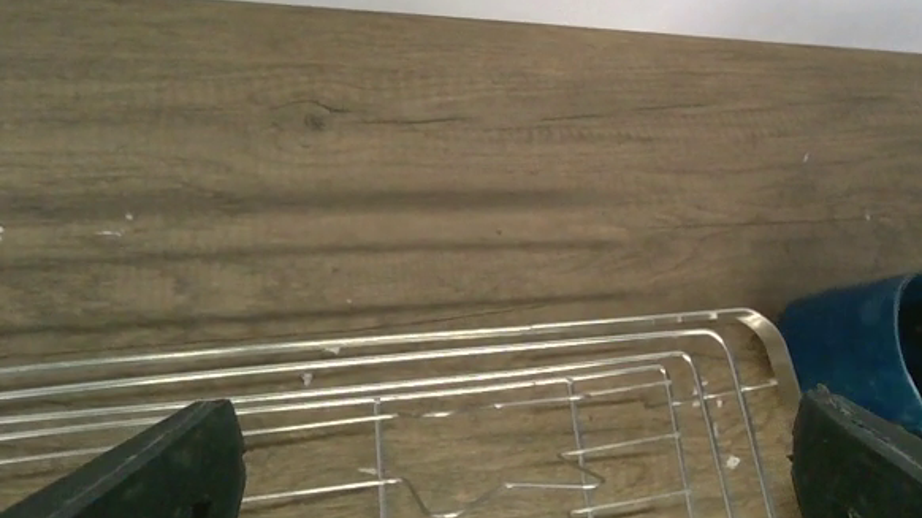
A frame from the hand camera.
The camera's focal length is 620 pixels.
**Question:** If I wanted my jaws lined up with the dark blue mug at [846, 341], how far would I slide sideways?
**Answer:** The left/right displacement of the dark blue mug at [846, 341] relative to the tool tip is 200 mm right.

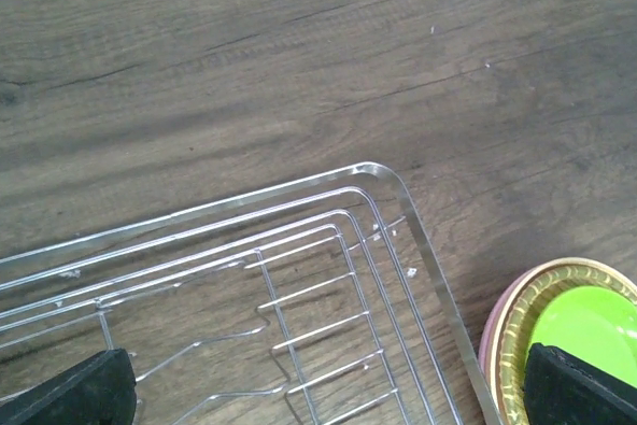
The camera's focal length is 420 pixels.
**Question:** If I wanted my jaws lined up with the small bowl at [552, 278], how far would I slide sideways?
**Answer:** The left/right displacement of the small bowl at [552, 278] relative to the tool tip is 184 mm right.

